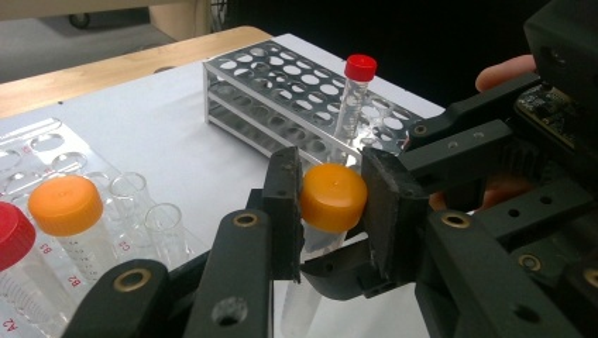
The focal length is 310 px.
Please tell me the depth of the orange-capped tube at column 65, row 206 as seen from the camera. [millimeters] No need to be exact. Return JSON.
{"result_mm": 106}
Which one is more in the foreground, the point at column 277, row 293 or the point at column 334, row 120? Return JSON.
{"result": "point at column 277, row 293"}
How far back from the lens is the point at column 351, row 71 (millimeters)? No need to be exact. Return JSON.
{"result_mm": 209}
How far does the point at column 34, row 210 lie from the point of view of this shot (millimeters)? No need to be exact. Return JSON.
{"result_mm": 103}
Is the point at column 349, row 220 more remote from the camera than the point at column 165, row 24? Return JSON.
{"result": false}
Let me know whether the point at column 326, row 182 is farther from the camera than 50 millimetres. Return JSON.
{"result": true}
